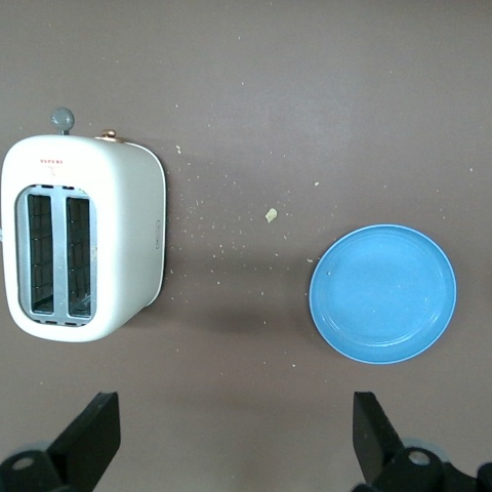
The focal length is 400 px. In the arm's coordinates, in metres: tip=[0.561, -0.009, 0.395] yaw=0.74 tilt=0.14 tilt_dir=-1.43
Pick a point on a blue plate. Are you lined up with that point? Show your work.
Blue plate: at (383, 289)
Spot straight below the gripper: (277, 236)
Offset right in the picture ≈ 0.148 m
Offset up in the picture ≈ -0.075 m
Picture right, in the arm's axes = (cos(yaw), sin(yaw)) = (cos(0.74), sin(0.74)) = (0.738, 0.674)
Picture up, in the arm's axes = (-sin(yaw), cos(yaw)) = (-0.674, 0.738)
Move = offset right × picture right + offset up × picture up = 0.148 × (0.738, 0.674) + (-0.075) × (-0.674, 0.738) = (0.160, 0.044) m
New position = tip + move = (0.561, -0.009) + (0.160, 0.044) = (0.721, 0.035) m
Distance to move = √(0.160² + 0.044²) = 0.166 m
Lined up (within 0.02 m)? 0.166 ≥ 0.02, so no
